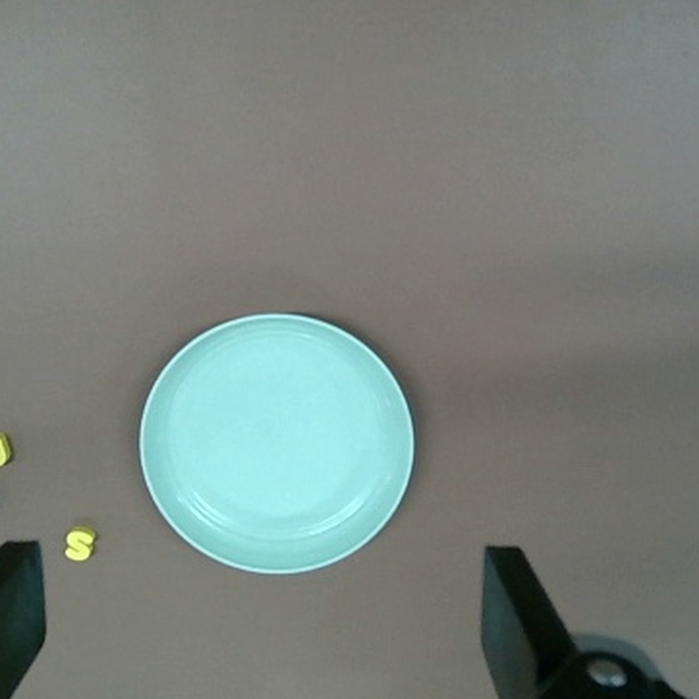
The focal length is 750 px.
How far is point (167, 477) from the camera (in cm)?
55.5
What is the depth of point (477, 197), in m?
0.531
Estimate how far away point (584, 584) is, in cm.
58.3
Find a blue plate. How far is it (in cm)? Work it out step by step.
Position in the image: (279, 427)
Endpoints: (141, 444), (412, 444)
Size in pixels = 412 - 141 = 271 px
Actual size ≈ 19.7 cm
Depth = focal length * actual size / size in pixels = 750 * 19.7 / 271 = 54.5 cm
